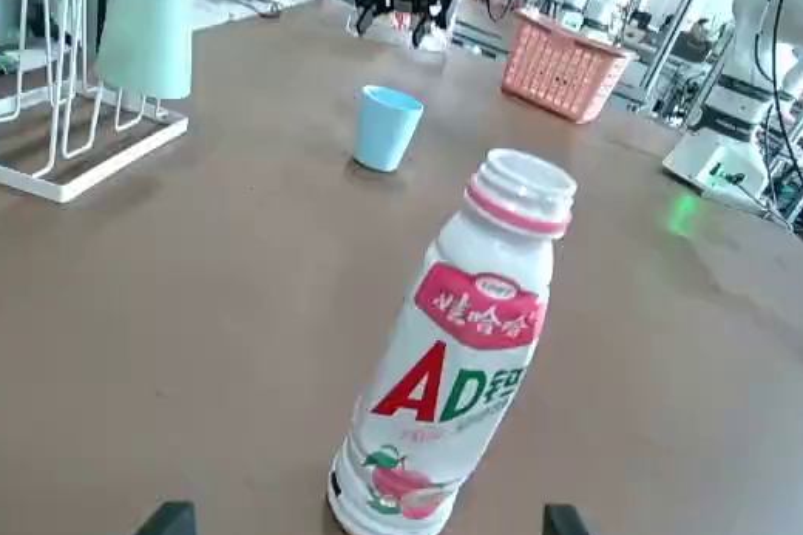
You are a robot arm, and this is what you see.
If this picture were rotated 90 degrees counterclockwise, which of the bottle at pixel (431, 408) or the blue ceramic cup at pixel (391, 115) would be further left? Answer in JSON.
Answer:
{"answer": "the blue ceramic cup"}
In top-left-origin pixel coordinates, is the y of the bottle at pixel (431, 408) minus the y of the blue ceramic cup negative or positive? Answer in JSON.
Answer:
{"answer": "positive"}
